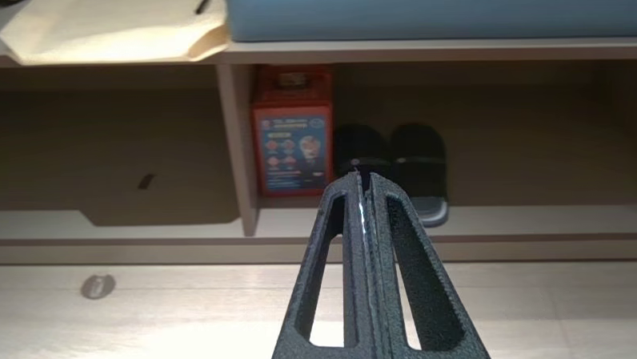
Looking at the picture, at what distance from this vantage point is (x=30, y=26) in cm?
72.6

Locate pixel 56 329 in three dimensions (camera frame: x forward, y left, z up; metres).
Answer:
(0.867, 0.450, -0.258)

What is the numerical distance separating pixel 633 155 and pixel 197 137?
0.93m

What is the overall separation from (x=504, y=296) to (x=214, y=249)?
52.9cm

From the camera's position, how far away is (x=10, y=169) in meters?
1.08

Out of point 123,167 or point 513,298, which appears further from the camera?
point 123,167

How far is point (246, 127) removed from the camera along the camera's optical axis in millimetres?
862

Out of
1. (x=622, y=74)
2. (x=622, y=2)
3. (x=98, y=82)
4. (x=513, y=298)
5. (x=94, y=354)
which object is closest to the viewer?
(x=622, y=2)

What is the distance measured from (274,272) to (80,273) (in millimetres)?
367

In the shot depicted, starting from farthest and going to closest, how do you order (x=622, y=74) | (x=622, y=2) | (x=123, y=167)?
(x=622, y=74) → (x=123, y=167) → (x=622, y=2)

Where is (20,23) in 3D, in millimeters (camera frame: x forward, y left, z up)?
(723, 411, 214)

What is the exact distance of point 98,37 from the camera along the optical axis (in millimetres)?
715

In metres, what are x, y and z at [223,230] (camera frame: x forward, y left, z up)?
(0.938, 0.172, -0.094)

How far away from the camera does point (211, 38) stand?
2.322 ft

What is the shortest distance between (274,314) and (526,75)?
0.85 meters

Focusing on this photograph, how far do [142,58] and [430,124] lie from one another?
693mm

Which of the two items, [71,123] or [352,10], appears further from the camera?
[71,123]

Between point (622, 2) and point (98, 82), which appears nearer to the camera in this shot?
point (622, 2)

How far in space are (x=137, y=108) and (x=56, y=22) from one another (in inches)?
18.97

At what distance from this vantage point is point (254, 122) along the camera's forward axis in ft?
2.97

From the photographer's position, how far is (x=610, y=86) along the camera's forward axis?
1202 mm

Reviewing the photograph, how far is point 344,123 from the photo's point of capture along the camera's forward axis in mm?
1173

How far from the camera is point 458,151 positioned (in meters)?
1.10
